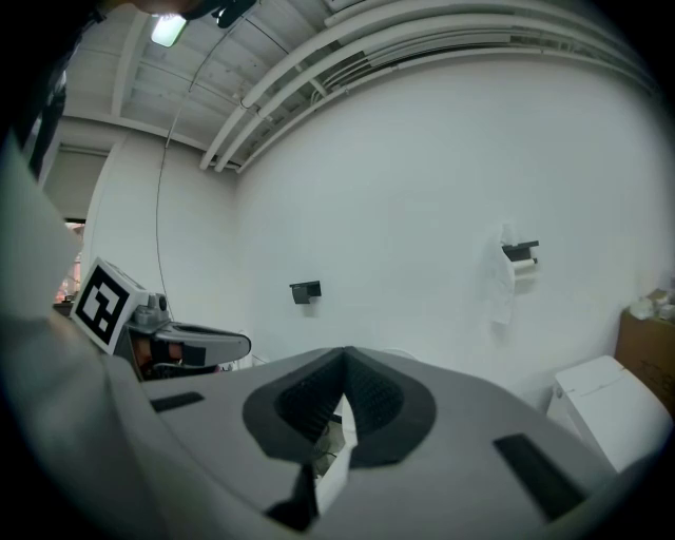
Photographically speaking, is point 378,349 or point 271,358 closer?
point 378,349

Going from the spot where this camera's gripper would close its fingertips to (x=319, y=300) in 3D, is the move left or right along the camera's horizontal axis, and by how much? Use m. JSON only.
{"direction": "left", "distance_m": 0.146}

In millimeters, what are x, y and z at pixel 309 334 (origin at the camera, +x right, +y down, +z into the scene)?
(-232, 466, 1063)

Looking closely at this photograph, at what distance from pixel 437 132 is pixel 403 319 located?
41.20 inches

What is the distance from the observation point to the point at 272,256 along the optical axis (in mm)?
1257

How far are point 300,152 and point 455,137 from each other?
3.724ft

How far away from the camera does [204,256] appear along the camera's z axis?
131.7cm

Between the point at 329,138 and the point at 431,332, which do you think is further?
the point at 329,138

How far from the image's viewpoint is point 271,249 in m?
1.265

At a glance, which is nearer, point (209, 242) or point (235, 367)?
point (235, 367)

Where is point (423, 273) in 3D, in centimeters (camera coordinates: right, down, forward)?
(38.9, 2.3, 71.7)

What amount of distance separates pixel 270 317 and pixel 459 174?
1.634 m

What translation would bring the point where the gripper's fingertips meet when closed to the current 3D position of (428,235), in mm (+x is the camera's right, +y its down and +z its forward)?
(421, -213, 597)

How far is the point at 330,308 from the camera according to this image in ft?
3.199

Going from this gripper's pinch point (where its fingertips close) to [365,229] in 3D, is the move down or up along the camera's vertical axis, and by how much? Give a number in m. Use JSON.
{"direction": "up", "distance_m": 0.273}

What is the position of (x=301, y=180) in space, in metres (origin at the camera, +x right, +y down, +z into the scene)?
(-0.320, -0.680, 1.117)

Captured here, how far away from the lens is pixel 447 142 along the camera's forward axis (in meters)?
0.624

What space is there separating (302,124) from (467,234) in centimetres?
160.4

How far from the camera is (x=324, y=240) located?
100.1cm

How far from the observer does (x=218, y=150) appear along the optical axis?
137.1cm

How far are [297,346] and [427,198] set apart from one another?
4.207 feet

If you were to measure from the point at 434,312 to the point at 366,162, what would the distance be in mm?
918

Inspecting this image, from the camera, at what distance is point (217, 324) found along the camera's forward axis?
131.4cm

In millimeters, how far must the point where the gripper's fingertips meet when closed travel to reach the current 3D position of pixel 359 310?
802

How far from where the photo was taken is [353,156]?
898mm

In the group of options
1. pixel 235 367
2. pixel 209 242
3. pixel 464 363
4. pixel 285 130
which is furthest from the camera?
pixel 209 242

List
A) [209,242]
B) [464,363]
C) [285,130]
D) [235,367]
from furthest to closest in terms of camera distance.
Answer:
1. [209,242]
2. [285,130]
3. [235,367]
4. [464,363]
